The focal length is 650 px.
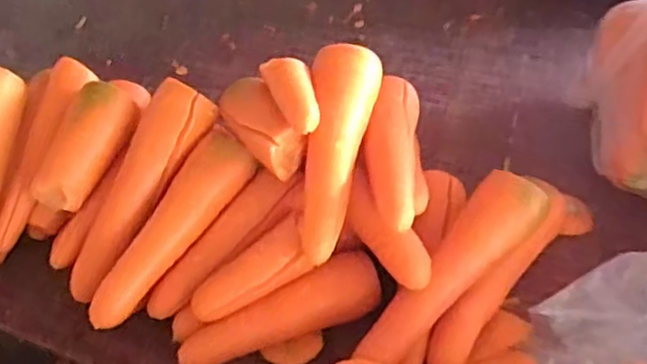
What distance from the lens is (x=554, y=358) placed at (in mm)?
549

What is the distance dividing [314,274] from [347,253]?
33 mm

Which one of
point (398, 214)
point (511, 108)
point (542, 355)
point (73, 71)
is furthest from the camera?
point (511, 108)

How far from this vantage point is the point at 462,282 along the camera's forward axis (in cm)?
54.2

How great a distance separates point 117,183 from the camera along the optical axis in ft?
1.90

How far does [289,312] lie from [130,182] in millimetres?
181

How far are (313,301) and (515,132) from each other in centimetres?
33.2

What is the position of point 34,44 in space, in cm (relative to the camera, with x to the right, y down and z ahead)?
(-42.1, -19.9, 89.3)

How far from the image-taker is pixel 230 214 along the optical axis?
570 millimetres

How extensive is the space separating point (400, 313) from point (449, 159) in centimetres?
23.3

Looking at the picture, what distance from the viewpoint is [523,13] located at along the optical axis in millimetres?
941

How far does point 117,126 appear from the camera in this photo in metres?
0.59

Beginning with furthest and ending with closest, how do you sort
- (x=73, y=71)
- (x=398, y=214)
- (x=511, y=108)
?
(x=511, y=108), (x=73, y=71), (x=398, y=214)

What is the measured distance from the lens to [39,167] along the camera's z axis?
58.8cm

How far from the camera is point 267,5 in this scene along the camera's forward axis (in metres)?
0.97

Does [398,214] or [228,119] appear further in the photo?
[228,119]

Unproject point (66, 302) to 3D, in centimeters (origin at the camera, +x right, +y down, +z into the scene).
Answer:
(-23.2, 10.9, 57.5)

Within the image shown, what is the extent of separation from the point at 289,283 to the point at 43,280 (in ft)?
0.77

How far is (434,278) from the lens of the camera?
54.2 cm

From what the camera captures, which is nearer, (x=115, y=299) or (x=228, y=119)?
(x=115, y=299)

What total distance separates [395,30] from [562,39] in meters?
0.21

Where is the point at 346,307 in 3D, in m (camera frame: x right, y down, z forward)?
(0.017, 0.103, 0.560)
